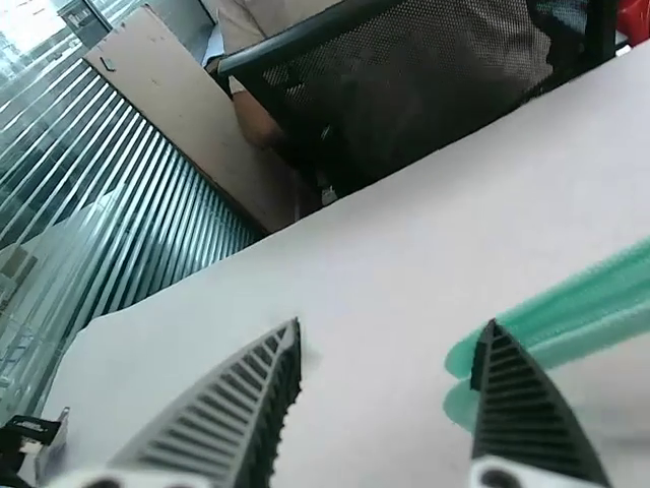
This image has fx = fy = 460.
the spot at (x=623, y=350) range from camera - 0.267 metres.
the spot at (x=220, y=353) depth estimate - 0.397 metres.
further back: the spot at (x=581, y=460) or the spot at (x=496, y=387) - The spot at (x=496, y=387).
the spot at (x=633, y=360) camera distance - 0.262 metres.
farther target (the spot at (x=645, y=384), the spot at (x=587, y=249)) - The spot at (x=587, y=249).
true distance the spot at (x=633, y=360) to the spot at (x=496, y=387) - 0.212 metres.
